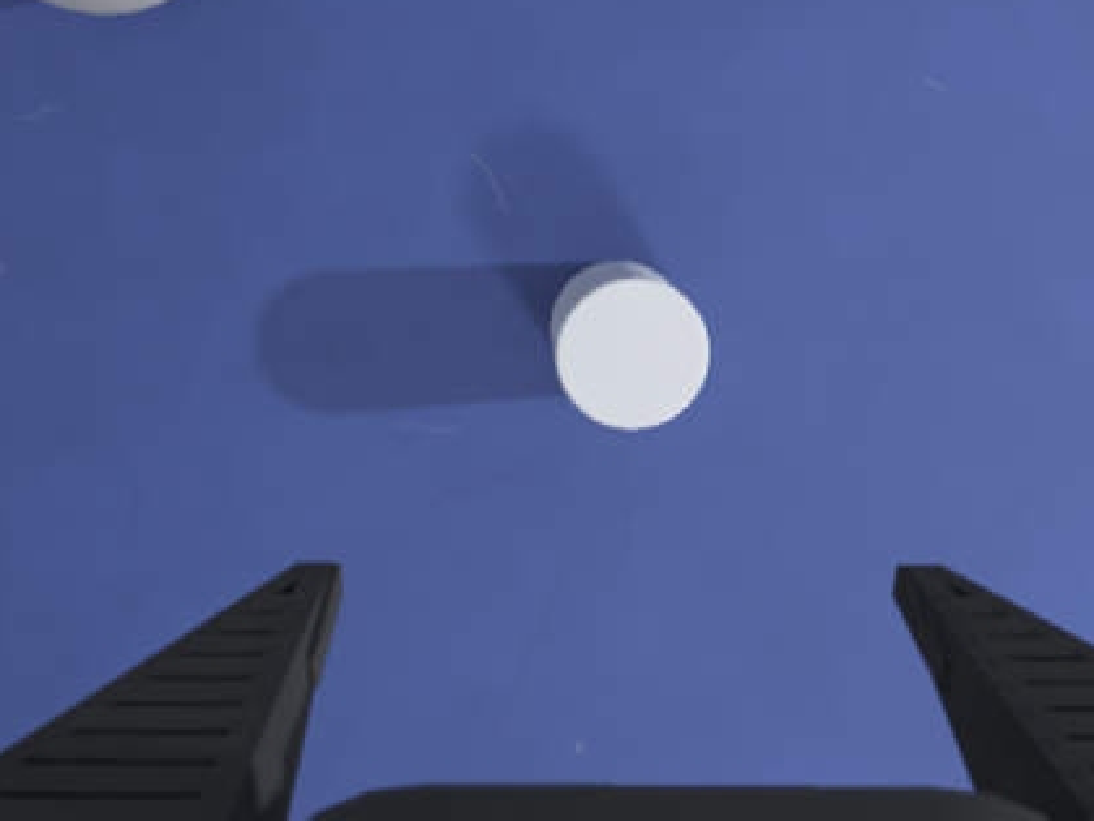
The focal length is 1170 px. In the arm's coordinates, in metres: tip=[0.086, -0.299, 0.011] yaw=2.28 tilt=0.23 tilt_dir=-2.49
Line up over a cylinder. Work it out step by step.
Cylinder: at (629, 345)
Going straight down, the gripper lands at: (574, 396)
Gap right in the picture ≈ 0.011 m
Gap up in the picture ≈ 0.010 m
Picture right, in the arm's axes = (cos(yaw), sin(yaw)) = (cos(2.28), sin(2.28)) = (-0.651, 0.759)
Picture up, in the arm's axes = (-sin(yaw), cos(yaw)) = (-0.759, -0.651)
Move = gap right × picture right + gap up × picture up = 0.011 × (-0.651, 0.759) + 0.010 × (-0.759, -0.651) = (-0.015, 0.002) m
New position = tip + move = (0.086, -0.299) + (-0.015, 0.002) = (0.071, -0.297) m
Length of the move = √((-0.015)² + 0.002²) = 0.015 m
Lined up already (within 0.02 m)? 0.015 < 0.02, so yes
